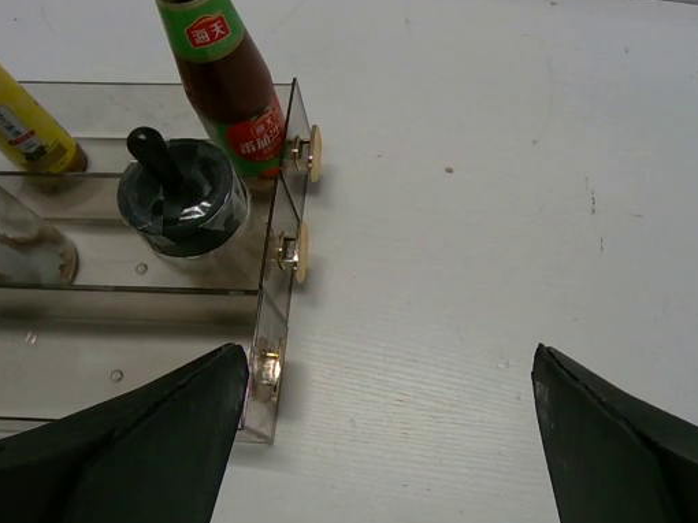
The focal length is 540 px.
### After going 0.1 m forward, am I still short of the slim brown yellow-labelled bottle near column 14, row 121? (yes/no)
Yes

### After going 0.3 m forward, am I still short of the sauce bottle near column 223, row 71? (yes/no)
No

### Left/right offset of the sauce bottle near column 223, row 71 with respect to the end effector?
100 mm left

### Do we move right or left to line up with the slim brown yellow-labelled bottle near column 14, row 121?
Left

